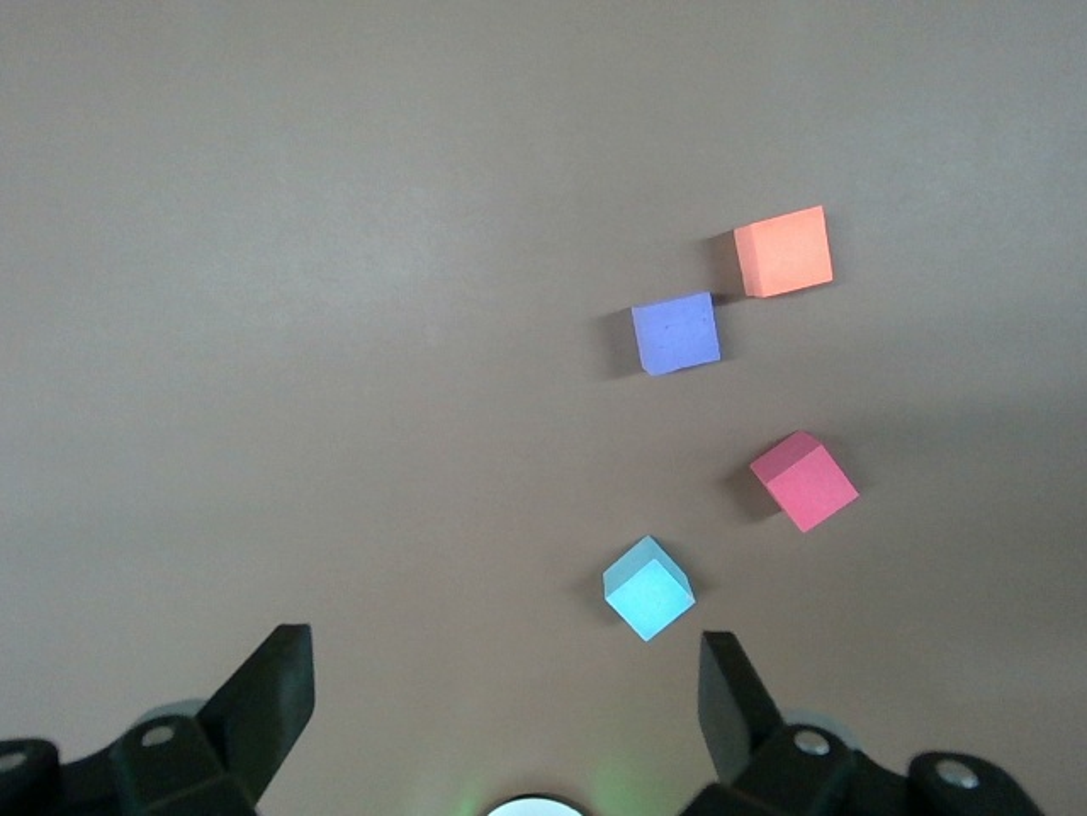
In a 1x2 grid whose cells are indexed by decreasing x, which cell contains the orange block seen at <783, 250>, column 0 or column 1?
column 0
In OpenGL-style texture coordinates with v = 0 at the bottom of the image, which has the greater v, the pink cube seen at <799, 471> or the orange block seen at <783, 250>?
the orange block
